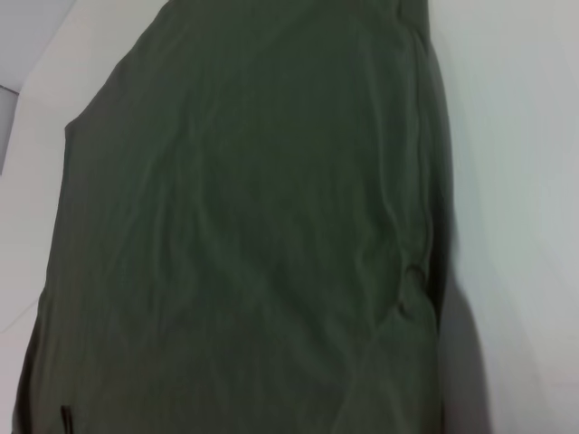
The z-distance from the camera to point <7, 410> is 60.2 cm.
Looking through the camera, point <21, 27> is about 100.1 cm away.
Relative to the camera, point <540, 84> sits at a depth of 21.9 cm.
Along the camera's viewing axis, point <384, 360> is 22.9 cm out.
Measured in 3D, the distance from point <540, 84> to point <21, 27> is 102.4 cm.
